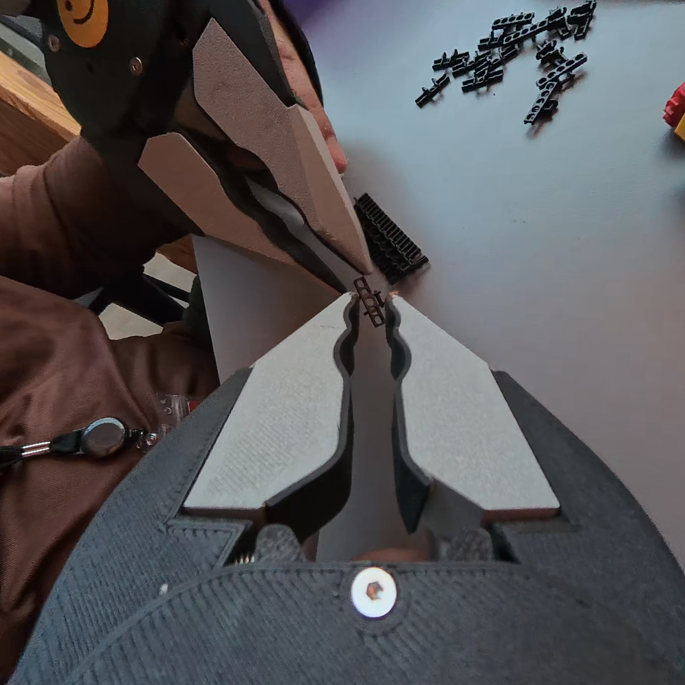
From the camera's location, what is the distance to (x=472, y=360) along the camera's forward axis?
0.318 feet

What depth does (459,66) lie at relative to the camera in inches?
7.75

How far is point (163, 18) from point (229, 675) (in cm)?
18.3

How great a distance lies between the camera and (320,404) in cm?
8.6

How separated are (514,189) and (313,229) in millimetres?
93

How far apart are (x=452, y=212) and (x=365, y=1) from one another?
21.4cm

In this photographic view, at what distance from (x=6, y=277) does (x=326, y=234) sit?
38.4cm

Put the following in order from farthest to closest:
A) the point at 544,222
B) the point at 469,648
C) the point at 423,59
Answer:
the point at 423,59
the point at 544,222
the point at 469,648

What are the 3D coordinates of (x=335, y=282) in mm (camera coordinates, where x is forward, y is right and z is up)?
(157, -2, 26)

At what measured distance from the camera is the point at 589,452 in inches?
2.80

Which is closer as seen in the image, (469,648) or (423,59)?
(469,648)

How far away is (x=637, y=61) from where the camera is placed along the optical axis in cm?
14.5

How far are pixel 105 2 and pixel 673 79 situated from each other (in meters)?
0.217

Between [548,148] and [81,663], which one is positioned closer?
[81,663]

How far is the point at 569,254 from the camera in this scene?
139 mm

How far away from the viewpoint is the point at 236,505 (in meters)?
0.066

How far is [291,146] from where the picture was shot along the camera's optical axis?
135 mm

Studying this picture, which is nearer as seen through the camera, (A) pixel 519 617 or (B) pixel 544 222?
(A) pixel 519 617

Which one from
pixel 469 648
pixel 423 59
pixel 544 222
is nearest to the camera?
pixel 469 648

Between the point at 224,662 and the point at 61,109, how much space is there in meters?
1.205

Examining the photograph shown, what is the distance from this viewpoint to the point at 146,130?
0.530ft

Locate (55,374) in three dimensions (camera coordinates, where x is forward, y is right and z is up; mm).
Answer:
(346, -242, -25)

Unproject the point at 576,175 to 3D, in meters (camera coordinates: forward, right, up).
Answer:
(0.146, 0.098, 0.070)
